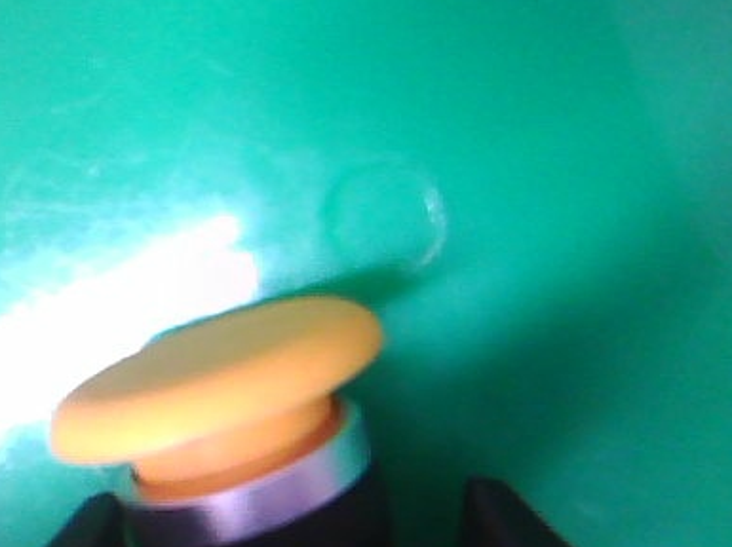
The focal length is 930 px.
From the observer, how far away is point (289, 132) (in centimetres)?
12.7

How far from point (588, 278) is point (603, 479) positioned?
0.091ft

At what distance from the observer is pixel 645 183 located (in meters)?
0.13

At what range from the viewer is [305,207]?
0.13 meters

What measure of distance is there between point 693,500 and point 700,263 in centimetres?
3.2

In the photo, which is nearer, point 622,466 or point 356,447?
point 356,447

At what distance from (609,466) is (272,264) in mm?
54

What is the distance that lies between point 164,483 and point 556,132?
68 mm

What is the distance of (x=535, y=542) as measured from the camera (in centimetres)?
9.7

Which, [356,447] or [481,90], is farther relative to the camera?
[481,90]

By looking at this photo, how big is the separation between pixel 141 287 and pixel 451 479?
0.05 metres

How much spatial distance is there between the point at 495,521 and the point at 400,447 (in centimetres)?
2.8

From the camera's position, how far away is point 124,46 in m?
0.13

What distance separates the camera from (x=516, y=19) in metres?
0.13

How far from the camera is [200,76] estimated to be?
0.13m

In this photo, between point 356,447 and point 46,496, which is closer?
point 356,447

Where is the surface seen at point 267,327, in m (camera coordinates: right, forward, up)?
(-0.012, 0.114, -0.007)

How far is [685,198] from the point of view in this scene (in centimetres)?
12.9

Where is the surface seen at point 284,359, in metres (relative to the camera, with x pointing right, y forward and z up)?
(-0.009, 0.102, -0.009)

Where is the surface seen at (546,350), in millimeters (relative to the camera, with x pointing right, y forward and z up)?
(24, 130, -11)

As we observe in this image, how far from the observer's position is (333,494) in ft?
0.33
